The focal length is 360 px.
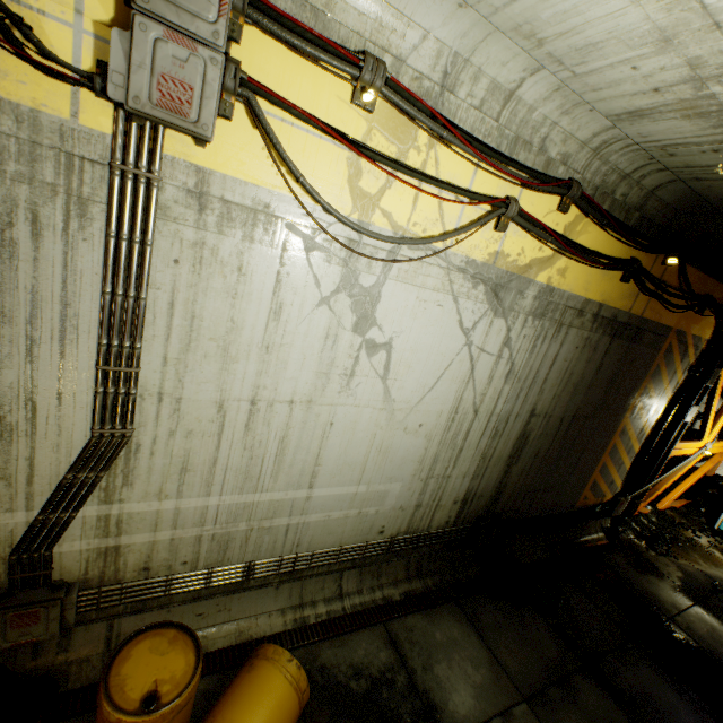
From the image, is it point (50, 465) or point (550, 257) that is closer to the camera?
point (50, 465)

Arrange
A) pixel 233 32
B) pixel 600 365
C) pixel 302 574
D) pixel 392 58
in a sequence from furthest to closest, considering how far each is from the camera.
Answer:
pixel 600 365, pixel 302 574, pixel 392 58, pixel 233 32

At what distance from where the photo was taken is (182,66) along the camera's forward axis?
8.14 feet

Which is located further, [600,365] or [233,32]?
[600,365]

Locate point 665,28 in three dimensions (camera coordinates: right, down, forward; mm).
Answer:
(2179, -2382, 2588)

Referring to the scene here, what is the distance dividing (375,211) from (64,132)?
2484 mm

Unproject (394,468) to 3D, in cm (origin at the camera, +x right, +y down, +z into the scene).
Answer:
(49, 155, 526)

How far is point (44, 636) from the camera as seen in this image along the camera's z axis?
368cm

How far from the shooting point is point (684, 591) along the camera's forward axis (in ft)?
26.8

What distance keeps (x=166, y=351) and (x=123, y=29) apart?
233 centimetres

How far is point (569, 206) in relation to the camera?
15.4ft

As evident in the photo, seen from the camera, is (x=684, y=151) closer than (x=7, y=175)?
No

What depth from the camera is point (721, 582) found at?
8.89m

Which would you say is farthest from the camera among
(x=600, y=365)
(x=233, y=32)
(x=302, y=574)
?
(x=600, y=365)

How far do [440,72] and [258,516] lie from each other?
17.1ft

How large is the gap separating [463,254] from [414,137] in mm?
1404

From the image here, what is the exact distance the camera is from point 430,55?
10.8ft

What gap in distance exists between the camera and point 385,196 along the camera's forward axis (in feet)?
12.0

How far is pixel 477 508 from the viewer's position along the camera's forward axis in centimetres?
665

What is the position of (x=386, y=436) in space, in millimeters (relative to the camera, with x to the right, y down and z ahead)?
(348, 1028, 4945)

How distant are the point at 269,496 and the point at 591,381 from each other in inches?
234

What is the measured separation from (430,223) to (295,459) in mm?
3175

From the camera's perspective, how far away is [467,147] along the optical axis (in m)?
3.74
